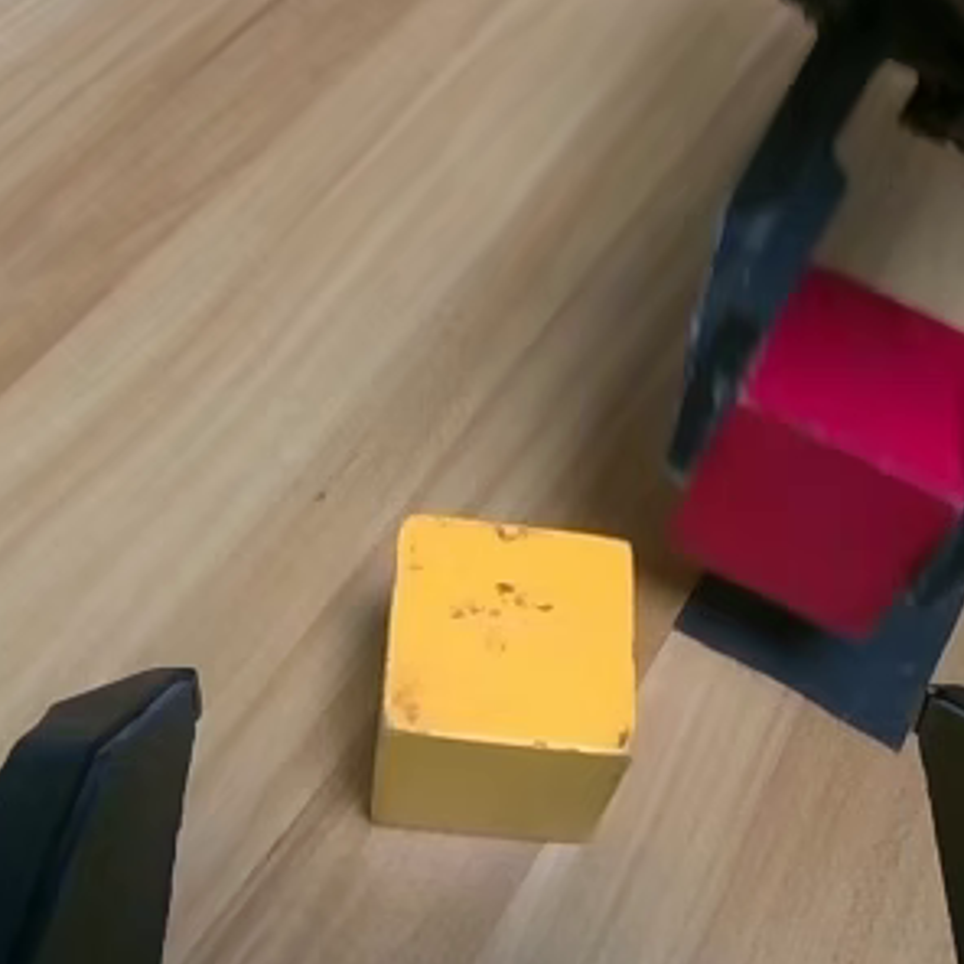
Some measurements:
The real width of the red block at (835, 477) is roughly thirty-eight millimetres.
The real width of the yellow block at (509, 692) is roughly thirty-eight millimetres.
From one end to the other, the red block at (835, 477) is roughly fifty-four millimetres.
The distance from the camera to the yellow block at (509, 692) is one hundred ninety-four millimetres.
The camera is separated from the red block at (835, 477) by two hundred four millimetres.
